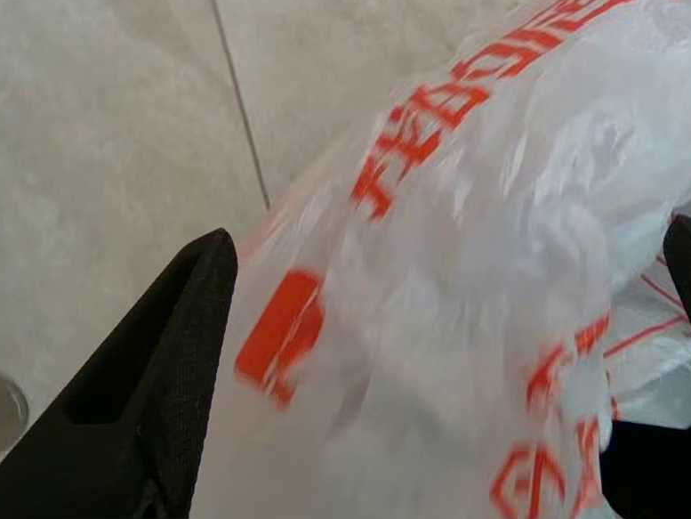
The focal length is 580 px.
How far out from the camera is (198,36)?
42.3 cm

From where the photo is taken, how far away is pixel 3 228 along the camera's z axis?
16.18 inches

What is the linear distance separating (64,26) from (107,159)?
0.304 ft

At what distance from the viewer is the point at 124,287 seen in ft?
1.386

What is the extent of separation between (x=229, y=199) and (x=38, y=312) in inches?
5.87

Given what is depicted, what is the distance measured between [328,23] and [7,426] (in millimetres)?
365

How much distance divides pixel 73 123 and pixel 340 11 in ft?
0.666

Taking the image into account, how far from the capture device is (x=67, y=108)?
414 mm

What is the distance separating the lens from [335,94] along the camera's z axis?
1.426ft

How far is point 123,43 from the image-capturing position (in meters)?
0.418

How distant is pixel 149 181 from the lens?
42.1 cm

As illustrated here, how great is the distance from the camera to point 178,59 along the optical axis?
0.422 meters

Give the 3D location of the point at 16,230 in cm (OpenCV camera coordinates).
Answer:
(-21.9, -2.0, 41.2)

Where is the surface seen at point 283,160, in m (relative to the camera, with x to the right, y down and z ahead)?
(-0.044, -0.072, 0.431)

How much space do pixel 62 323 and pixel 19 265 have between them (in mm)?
47

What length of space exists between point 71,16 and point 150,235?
156 millimetres

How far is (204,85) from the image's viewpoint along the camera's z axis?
0.424 meters

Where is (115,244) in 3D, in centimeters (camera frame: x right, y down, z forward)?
(-15.8, -1.0, 42.0)
